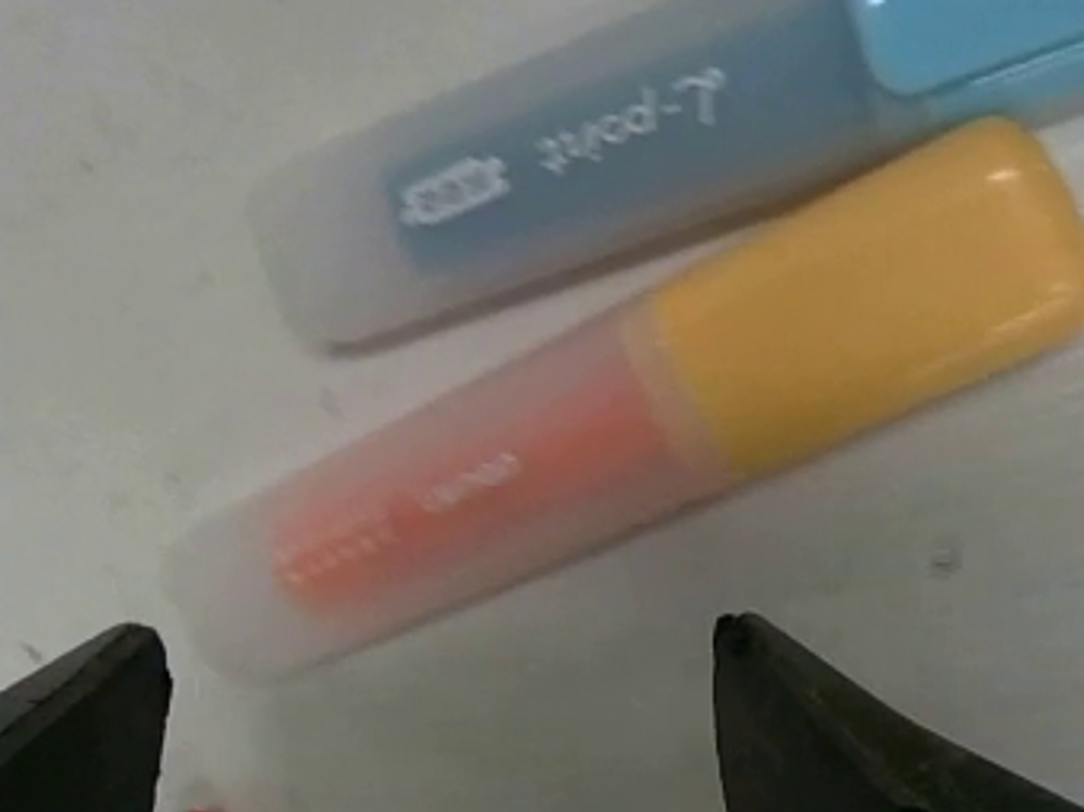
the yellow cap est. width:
0.023 metres
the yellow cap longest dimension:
0.042 metres
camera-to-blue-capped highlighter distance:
0.124 metres
